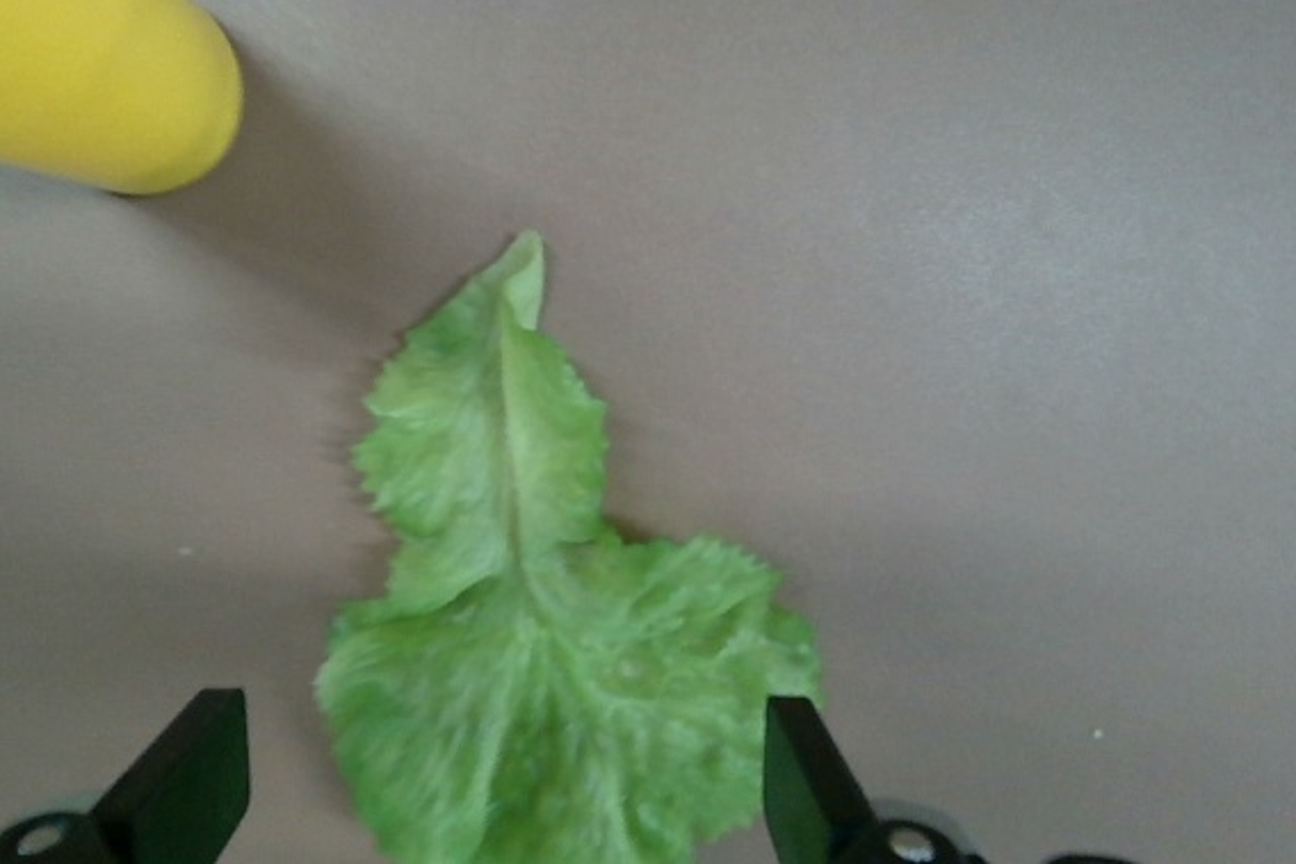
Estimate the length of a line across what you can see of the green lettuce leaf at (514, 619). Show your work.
Real size ≈ 13.8 cm
Edges: (376, 425), (686, 862)
Apparent size = √((686 − 376)² + (862 − 425)²) = 536 px
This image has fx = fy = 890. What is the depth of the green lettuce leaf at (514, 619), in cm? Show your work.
Depth = focal length × real size ÷ apparent size = 890 × 13.8 ÷ 536 = 22.9 cm
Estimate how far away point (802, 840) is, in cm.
12.3
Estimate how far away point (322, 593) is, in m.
0.22
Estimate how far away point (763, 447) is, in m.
0.22
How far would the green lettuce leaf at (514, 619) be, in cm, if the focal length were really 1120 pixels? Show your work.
Depth = focal length × real size ÷ apparent size = 1120 × 13.8 ÷ 536 = 28.8 cm
